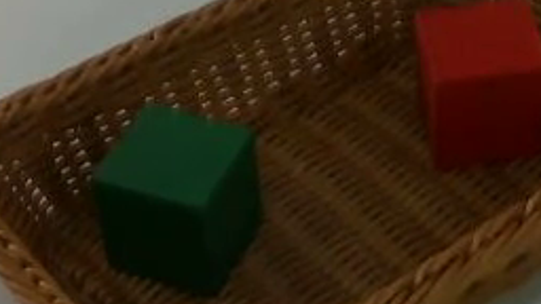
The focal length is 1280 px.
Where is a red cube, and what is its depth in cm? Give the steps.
Pixel: (482, 53)
Endpoints: (476, 4), (499, 160)
Size in the image = √((499 - 476)² + (160 - 4)²) = 158 px
Actual size ≈ 6.8 cm
Distance from the camera = focal length · actual size / size in the image = 1280 · 6.8 / 158 = 55.1 cm
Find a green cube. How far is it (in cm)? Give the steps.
Pixel: (178, 182)
Endpoints: (156, 279), (198, 120)
Size in the image = √((198 - 156)² + (279 - 120)²) = 164 px
Actual size ≈ 6.6 cm
Distance from the camera = focal length · actual size / size in the image = 1280 · 6.6 / 164 = 51.5 cm
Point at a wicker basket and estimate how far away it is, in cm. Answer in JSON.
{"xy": [379, 250], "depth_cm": 53.3}
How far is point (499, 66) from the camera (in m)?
0.528
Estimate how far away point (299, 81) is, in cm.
59.2
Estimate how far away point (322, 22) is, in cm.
58.9
